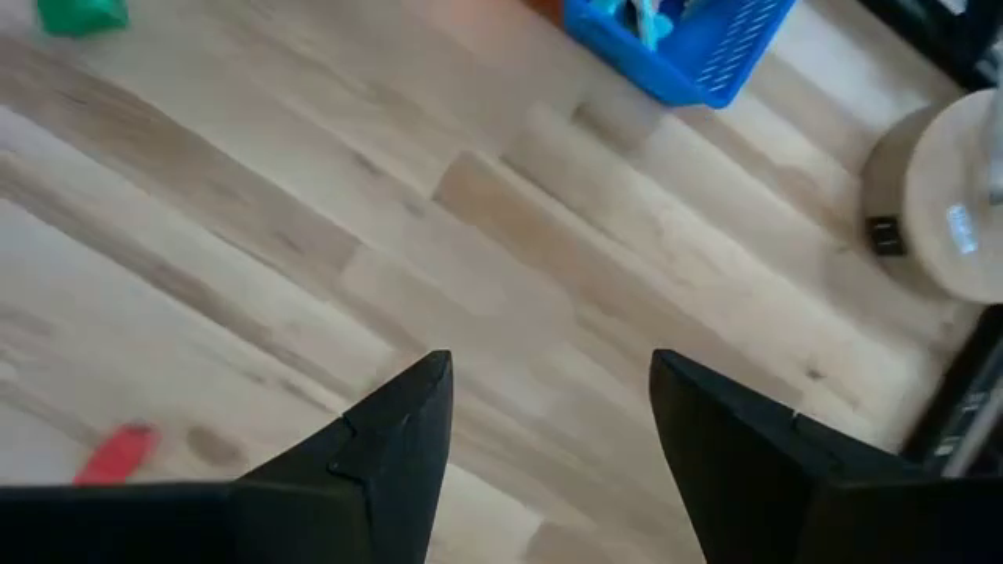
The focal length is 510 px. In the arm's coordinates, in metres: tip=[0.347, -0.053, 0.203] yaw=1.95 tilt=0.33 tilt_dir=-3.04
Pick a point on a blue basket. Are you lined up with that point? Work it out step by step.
Blue basket: pixel (718, 68)
Going straight down, the gripper lands at: (495, 298)
Gap right in the picture ≈ 0.133 m
Gap up in the picture ≈ 0.141 m
Picture right, in the arm's axes = (cos(yaw), sin(yaw)) = (cos(1.95), sin(1.95)) = (-0.370, 0.929)
Picture up, in the arm's axes = (-sin(yaw), cos(yaw)) = (-0.929, -0.370)
Move = gap right × picture right + gap up × picture up = 0.133 × (-0.370, 0.929) + 0.141 × (-0.929, -0.370) = (-0.180, 0.071) m
Target = tip + move = (0.347, -0.053) + (-0.180, 0.071) = (0.167, 0.018) m
Distance to move = √((-0.180)² + 0.071²) = 0.193 m
Lined up (within 0.02 m)? 0.193 ≥ 0.02, so no
